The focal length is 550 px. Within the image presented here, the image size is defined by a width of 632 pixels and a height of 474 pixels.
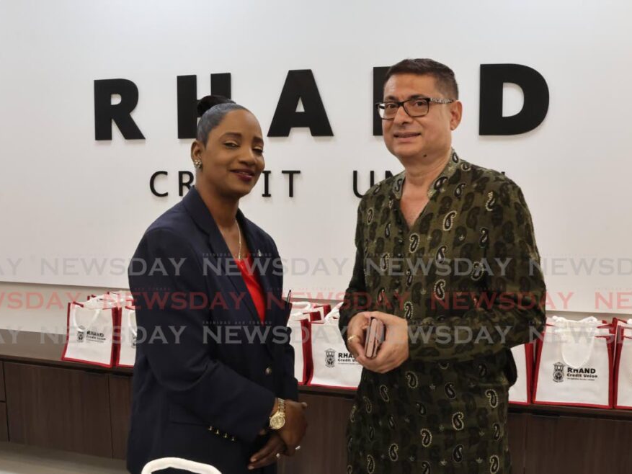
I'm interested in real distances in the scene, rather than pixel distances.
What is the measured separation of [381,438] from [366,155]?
164 cm

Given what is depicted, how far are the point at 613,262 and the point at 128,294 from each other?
2.49 metres

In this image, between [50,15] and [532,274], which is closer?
[532,274]

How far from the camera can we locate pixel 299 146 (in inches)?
113

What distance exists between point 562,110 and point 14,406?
10.5 feet

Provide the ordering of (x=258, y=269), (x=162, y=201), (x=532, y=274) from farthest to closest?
(x=162, y=201), (x=258, y=269), (x=532, y=274)

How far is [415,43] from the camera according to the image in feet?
8.75

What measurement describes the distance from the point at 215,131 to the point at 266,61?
1589mm

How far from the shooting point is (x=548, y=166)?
2.57m

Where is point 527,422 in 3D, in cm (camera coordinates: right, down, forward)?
(88, 77, 231)

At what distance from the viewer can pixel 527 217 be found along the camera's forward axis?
4.32 ft

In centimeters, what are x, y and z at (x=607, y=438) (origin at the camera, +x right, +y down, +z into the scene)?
(117, 81, 223)

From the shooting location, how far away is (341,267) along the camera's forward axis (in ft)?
9.44

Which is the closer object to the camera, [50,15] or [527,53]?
[527,53]

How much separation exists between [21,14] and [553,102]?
300 cm

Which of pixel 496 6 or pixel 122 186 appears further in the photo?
pixel 122 186

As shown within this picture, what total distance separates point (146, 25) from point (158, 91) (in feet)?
1.20

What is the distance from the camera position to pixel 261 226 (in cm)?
299

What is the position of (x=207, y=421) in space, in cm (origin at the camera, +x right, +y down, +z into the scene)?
(-27, 45, 135)

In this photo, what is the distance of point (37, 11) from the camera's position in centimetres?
321

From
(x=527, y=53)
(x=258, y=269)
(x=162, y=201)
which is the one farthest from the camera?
(x=162, y=201)

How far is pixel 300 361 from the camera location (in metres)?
2.54

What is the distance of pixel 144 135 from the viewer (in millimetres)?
3067
